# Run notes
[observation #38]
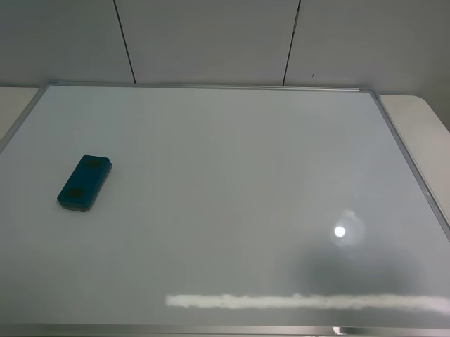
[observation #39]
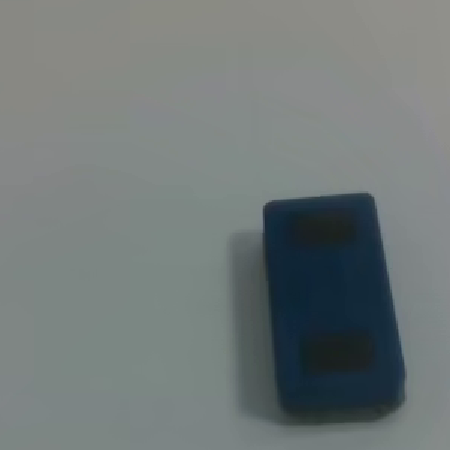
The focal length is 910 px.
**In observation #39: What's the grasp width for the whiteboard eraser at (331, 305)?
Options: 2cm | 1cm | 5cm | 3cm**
5cm

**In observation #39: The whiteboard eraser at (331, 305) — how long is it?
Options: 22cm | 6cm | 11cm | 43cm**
11cm

